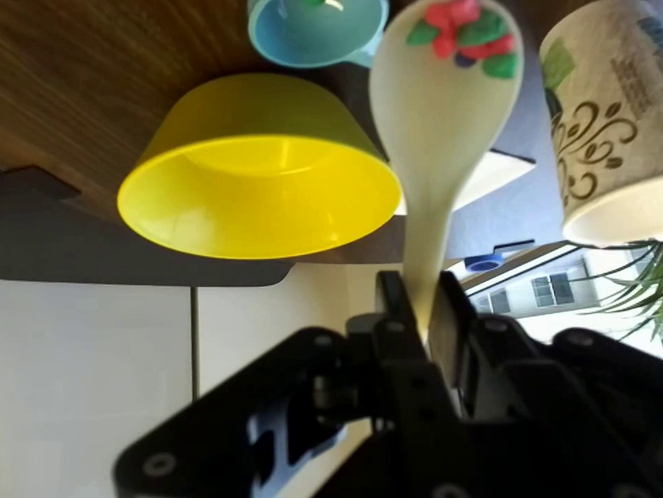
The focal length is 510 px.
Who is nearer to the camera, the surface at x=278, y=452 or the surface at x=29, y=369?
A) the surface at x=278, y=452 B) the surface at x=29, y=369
A

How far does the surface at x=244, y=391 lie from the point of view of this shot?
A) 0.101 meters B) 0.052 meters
A

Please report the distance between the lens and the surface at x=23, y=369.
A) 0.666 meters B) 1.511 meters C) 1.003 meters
B

